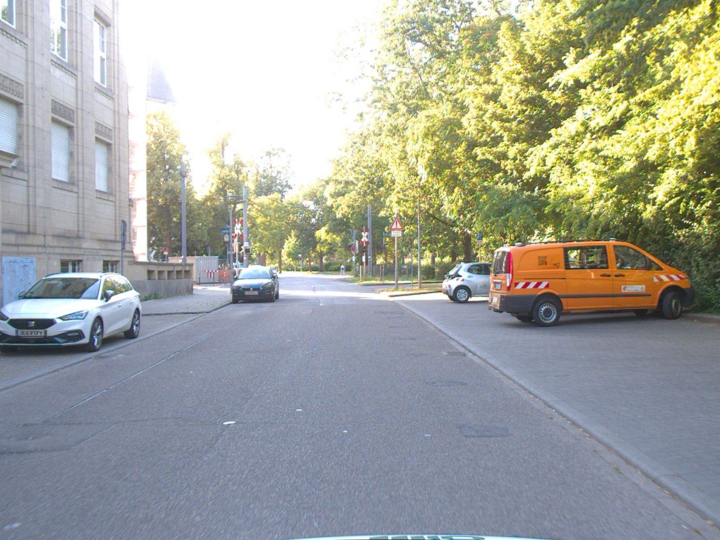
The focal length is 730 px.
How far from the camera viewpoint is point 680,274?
17.1 metres

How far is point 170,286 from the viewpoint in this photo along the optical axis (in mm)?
33807

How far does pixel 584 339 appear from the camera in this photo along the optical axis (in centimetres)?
1418

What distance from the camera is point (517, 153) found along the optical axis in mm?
25901

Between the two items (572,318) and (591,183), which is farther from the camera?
(591,183)

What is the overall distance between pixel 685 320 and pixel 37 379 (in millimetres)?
13529

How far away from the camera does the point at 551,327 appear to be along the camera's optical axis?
54.3ft

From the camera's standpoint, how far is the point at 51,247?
22076 millimetres

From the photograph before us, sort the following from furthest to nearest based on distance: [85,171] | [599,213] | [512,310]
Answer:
[85,171] → [599,213] → [512,310]

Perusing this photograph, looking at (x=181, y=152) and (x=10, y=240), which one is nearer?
(x=10, y=240)

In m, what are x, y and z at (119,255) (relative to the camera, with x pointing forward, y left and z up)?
(27.52, 8.98, 0.51)

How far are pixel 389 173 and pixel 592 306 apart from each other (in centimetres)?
2380

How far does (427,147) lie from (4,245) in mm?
19680

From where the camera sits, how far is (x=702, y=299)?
18284 millimetres

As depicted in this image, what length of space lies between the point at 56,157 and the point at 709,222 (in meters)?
19.2

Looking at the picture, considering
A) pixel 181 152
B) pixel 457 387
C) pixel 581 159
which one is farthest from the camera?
pixel 181 152

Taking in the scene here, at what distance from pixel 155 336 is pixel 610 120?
1459 centimetres

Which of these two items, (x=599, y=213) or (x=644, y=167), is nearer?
(x=644, y=167)

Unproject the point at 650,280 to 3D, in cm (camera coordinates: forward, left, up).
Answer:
(1756, -713, -24)

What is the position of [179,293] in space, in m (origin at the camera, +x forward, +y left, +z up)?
(35.36, 8.68, -1.07)

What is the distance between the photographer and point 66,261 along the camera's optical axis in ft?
76.7

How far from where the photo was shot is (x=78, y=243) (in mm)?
24085

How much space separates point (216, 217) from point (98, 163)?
51829 millimetres
